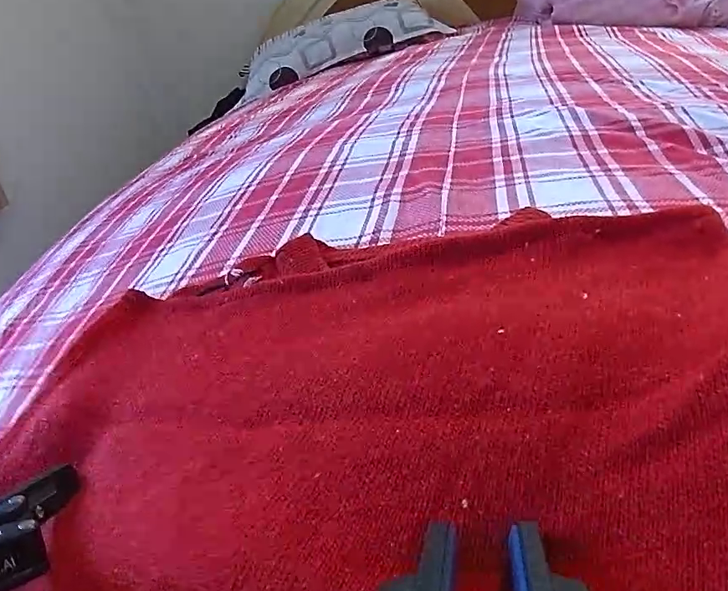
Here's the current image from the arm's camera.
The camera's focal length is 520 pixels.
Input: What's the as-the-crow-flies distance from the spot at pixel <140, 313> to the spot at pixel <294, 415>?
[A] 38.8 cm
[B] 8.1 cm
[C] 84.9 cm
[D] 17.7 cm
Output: D
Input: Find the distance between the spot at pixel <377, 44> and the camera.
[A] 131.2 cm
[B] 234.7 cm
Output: A
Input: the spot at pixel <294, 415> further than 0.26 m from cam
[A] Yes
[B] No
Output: B
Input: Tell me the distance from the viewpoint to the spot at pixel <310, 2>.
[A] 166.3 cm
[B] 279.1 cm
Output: A
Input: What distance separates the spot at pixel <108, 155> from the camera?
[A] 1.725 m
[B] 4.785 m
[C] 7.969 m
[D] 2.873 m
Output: A
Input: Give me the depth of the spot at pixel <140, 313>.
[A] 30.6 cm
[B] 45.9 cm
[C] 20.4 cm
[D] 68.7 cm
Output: A
